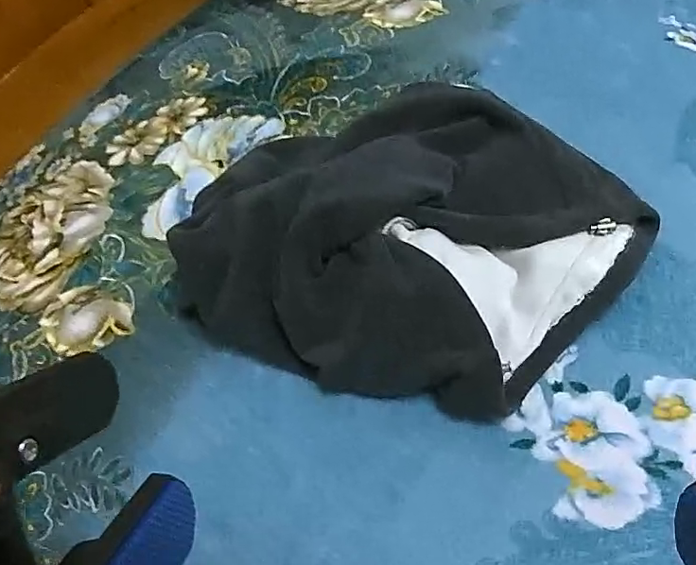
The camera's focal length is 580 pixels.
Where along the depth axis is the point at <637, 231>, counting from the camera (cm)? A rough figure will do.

44 centimeters.

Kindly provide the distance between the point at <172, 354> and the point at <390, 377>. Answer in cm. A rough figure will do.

21 centimeters.

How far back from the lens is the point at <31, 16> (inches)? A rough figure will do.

26 inches.

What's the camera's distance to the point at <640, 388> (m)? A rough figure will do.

0.40 meters.

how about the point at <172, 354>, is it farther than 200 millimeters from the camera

Yep.

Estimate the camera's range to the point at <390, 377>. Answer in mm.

429 millimeters.

